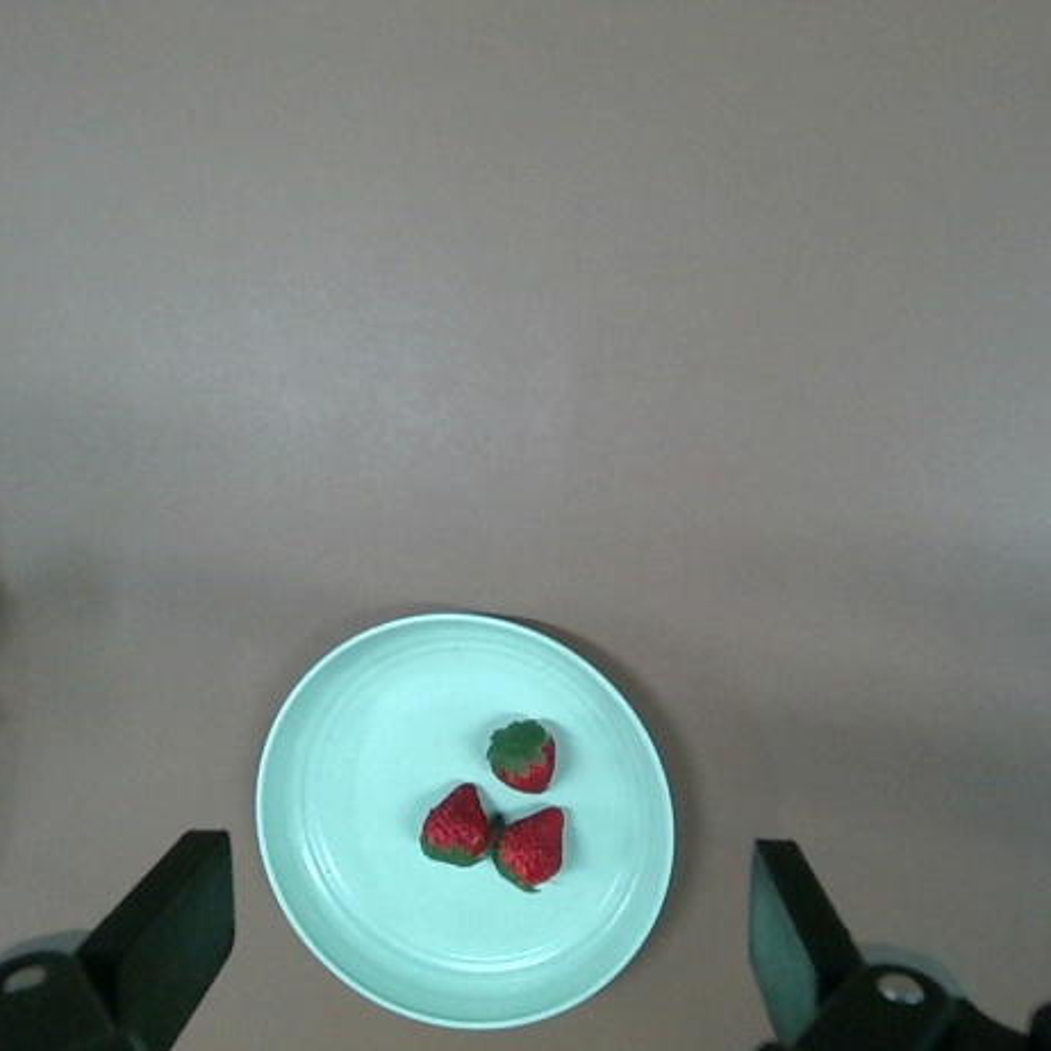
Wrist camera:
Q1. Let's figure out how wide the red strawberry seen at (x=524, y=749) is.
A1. 3.0 cm.

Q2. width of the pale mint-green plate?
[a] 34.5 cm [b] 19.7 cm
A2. [b] 19.7 cm

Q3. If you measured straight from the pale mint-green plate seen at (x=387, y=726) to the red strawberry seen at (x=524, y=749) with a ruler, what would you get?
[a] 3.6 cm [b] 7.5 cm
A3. [b] 7.5 cm

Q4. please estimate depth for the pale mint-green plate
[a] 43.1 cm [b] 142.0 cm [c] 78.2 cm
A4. [a] 43.1 cm

